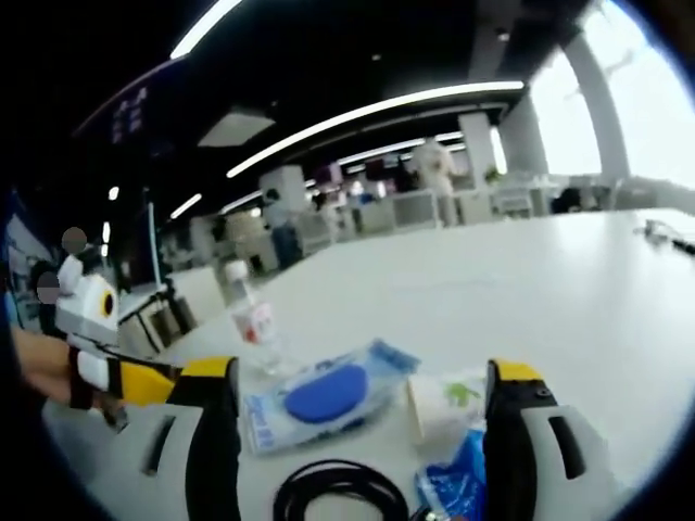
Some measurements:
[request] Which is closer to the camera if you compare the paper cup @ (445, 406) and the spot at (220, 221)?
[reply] the paper cup @ (445, 406)
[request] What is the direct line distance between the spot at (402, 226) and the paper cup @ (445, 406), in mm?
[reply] about 2296 mm
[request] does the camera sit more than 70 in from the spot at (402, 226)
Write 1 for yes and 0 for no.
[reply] 1
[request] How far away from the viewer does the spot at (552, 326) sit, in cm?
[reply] about 24 cm
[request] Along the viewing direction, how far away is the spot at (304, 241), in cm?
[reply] about 304 cm
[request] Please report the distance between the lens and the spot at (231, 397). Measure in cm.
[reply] about 7 cm
